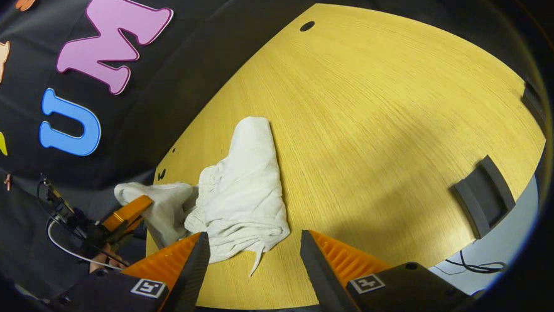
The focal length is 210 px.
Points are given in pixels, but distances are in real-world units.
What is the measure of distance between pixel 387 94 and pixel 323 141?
0.418ft

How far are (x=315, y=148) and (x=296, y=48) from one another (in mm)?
361

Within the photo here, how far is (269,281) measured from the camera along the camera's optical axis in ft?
0.755

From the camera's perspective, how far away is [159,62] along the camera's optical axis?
48.9 cm

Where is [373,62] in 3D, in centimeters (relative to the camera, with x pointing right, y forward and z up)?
(17.3, 28.3, 17.6)

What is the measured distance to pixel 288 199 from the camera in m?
0.285

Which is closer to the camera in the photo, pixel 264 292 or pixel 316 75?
pixel 264 292

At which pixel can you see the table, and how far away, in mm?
(396, 106), 232 mm

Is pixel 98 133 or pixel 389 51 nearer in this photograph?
pixel 389 51

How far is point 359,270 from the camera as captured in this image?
0.087 metres

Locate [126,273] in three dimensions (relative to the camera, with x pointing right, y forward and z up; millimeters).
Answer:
(-75, 66, -73)

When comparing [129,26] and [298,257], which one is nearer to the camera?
[298,257]

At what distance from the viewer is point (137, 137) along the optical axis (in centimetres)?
65.1

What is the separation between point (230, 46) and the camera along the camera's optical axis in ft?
1.812

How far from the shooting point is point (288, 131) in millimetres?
354

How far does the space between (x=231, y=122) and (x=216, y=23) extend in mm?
362

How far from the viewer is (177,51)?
0.486 m

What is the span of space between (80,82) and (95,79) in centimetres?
7.2
